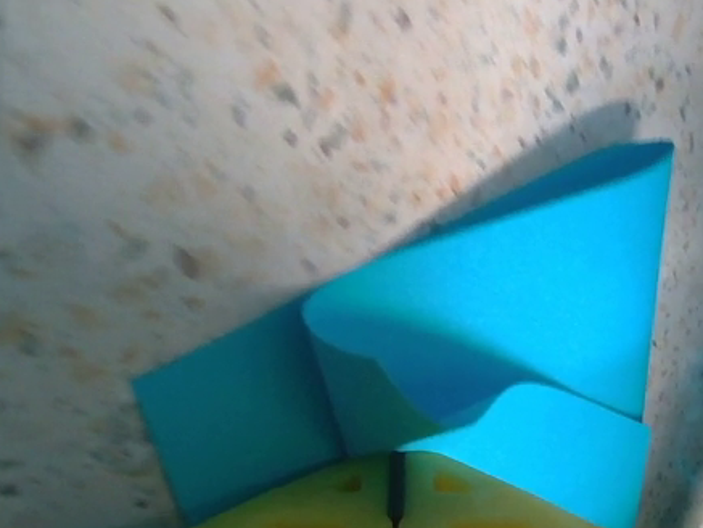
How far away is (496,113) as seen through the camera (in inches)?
3.57

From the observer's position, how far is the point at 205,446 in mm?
73

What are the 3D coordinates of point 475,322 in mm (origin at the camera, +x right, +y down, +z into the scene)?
(19, 9, 94)

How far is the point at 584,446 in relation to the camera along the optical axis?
0.401 feet

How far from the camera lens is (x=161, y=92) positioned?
61mm

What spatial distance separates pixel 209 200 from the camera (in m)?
0.067

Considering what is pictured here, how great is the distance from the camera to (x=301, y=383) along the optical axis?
0.079 m

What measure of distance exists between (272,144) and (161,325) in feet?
0.076

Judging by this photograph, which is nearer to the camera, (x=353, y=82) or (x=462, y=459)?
(x=353, y=82)

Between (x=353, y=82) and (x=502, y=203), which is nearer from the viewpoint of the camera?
(x=353, y=82)

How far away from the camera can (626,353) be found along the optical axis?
12.1 centimetres

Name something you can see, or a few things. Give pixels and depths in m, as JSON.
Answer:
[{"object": "paper", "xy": [517, 274], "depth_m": 0.096}]

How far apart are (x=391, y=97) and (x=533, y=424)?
6.4 centimetres

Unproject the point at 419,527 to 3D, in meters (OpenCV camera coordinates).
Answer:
(0.007, 0.028, 0.067)

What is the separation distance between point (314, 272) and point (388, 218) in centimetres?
1.3

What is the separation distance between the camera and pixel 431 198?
0.087 meters

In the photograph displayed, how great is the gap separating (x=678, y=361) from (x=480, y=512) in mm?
109

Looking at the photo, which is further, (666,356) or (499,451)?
(666,356)
